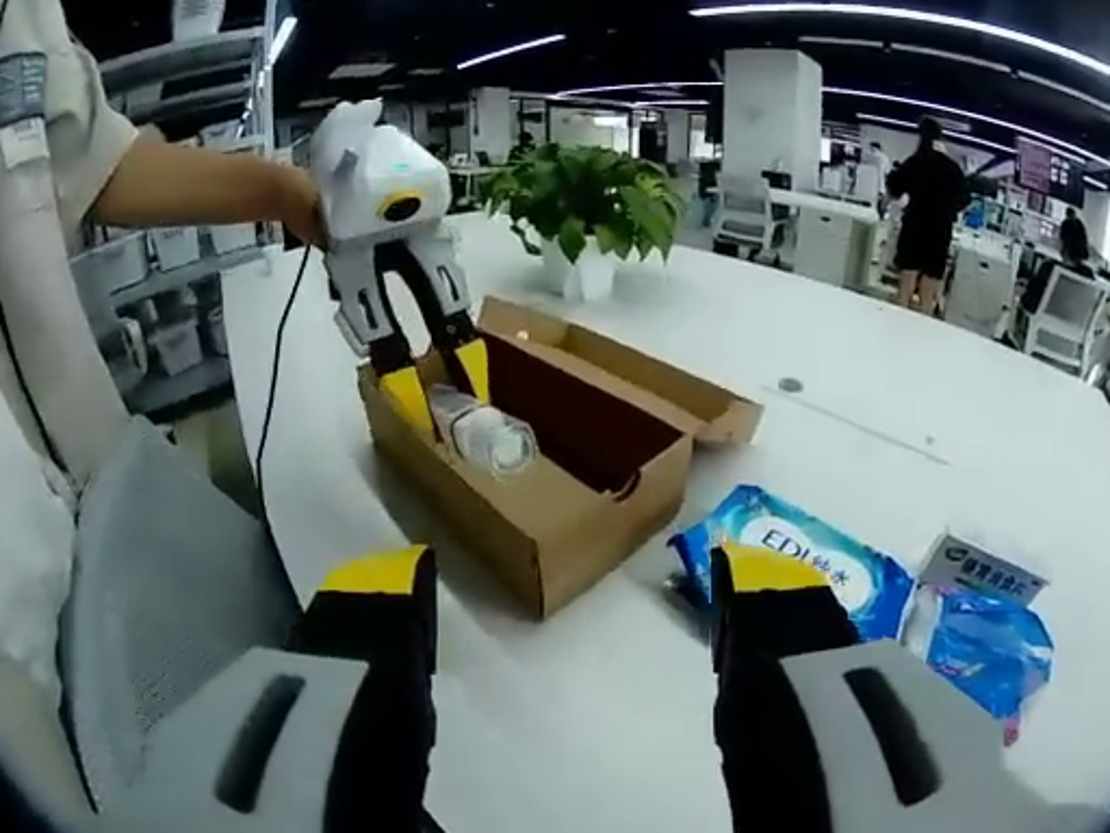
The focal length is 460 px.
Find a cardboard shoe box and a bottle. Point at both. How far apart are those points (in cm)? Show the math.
Cardboard shoe box: pixel (616, 415), depth ≈ 38.3 cm
Bottle: pixel (486, 437), depth ≈ 21.5 cm
Gap in the image plane ≈ 8.0 cm
Depth gap = 38.3 - 21.5 = 16.8 cm
Total distance = √(gap in the image plane² + depth gap²) = √(8.0² + 16.8²) = 18.6 cm
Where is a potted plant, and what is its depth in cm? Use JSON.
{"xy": [592, 207], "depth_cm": 75.8}
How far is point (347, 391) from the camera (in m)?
0.560
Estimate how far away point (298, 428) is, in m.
0.476
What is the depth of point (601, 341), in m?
0.591
